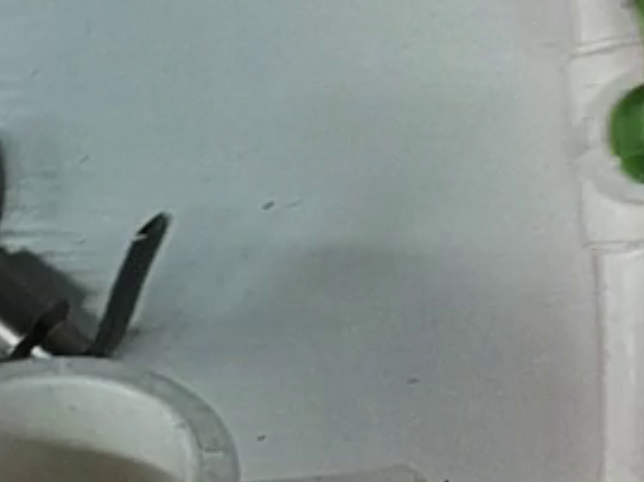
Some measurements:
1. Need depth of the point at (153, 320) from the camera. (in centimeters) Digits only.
24.4
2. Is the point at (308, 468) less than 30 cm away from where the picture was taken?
yes
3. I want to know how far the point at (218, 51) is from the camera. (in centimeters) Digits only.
24.7
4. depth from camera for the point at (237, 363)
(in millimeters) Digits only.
250
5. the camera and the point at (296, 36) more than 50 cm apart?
no
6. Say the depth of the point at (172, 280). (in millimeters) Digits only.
245
